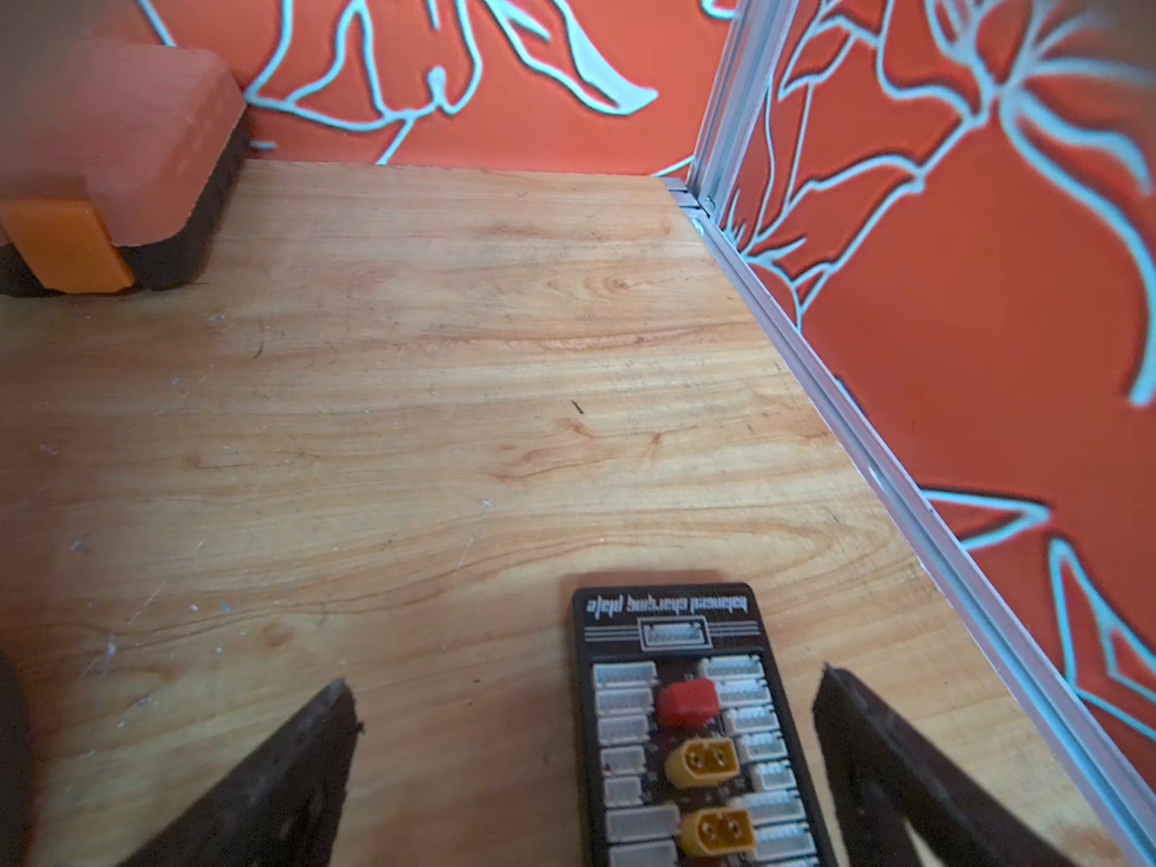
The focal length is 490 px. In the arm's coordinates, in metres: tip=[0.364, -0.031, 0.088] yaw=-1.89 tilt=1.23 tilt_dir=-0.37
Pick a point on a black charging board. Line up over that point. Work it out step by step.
Black charging board: pixel (688, 735)
Spot straight below the gripper: (553, 780)
Offset right in the image ≈ 0.039 m
Offset up in the image ≈ 0.010 m
Image right, in the arm's axes = (cos(yaw), sin(yaw)) = (cos(-1.89), sin(-1.89)) = (-0.314, -0.949)
Image up, in the arm's axes = (-sin(yaw), cos(yaw)) = (0.949, -0.314)
Move = offset right × image right + offset up × image up = 0.039 × (-0.314, -0.949) + 0.010 × (0.949, -0.314) = (-0.003, -0.040) m
Target = tip + move = (0.364, -0.031) + (-0.003, -0.040) = (0.361, -0.071) m
Distance to move = √((-0.003)² + (-0.040)²) = 0.040 m
Lined up to begin with (within 0.02 m)? 0.040 ≥ 0.02, so no
